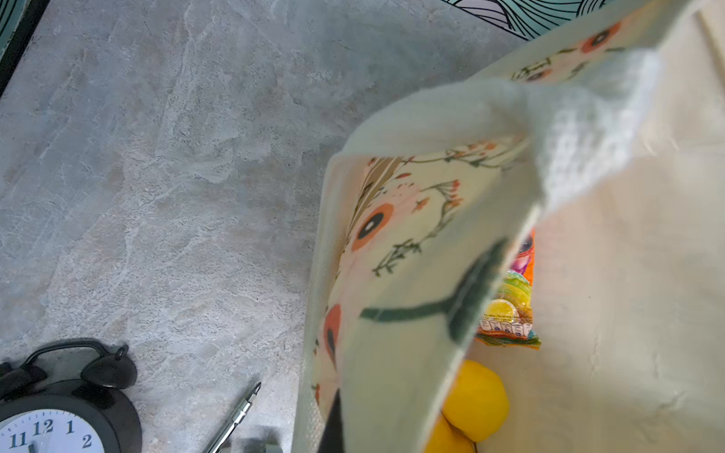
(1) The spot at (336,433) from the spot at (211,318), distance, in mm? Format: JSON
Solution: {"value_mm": 247}
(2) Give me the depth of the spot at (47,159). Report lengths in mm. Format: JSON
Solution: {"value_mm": 258}
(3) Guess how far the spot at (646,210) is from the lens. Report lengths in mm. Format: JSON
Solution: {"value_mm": 226}
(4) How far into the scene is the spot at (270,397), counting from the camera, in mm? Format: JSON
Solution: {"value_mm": 277}
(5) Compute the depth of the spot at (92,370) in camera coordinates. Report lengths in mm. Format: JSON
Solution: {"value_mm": 223}
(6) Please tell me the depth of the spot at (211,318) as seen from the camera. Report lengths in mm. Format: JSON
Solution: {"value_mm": 275}
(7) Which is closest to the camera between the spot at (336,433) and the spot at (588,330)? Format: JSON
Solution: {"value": "spot at (336,433)"}
